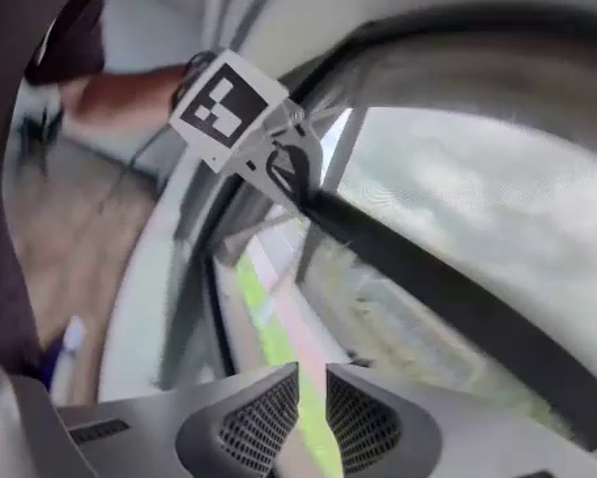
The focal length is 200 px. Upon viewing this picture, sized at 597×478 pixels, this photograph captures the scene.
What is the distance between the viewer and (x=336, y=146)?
0.52 meters

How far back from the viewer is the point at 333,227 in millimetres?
228

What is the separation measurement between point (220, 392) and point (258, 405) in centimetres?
1.6

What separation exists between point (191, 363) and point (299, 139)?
3.255ft

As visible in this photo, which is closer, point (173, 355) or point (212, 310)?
point (212, 310)

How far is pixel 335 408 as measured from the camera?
0.08m

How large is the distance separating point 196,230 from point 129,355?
2.914 feet

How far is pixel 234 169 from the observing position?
0.21 metres

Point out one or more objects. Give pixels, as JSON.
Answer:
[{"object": "bar", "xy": [447, 289]}]

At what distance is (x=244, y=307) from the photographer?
467 mm

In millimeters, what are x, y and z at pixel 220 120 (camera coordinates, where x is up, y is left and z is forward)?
(98, 63, 148)

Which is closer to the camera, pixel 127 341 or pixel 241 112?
pixel 241 112

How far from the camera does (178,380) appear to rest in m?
0.77

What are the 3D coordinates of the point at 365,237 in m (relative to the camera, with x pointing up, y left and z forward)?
(0.003, -0.065, 0.188)

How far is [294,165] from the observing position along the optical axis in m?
0.25

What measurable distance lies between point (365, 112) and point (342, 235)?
44.3cm

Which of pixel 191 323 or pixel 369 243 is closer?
pixel 369 243

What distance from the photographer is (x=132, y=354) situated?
76.1cm
